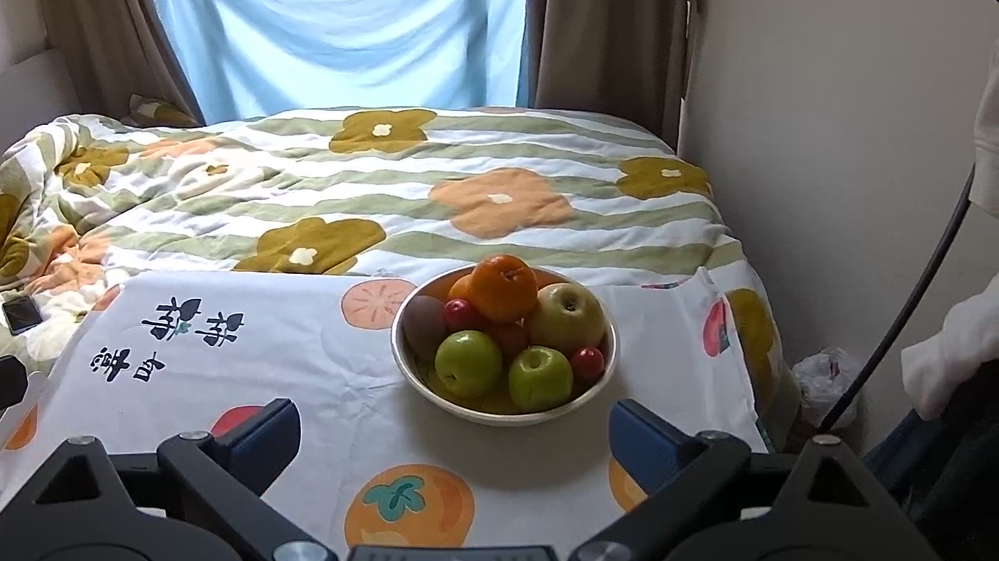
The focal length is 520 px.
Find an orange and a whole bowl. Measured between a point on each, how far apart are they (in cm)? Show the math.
Orange: pixel (503, 283), depth ≈ 42.2 cm
Whole bowl: pixel (549, 415), depth ≈ 38.0 cm
Difference in the image plane ≈ 10.5 cm
Depth difference = 42.2 - 38.0 = 4.2 cm
Straight-line distance = sqrt(difference in the image plane^2 + depth difference^2) = sqrt(10.5^2 + 4.2^2) = 11.3 cm
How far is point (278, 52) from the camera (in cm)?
161.1
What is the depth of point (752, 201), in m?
1.107
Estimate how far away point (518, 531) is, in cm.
33.7
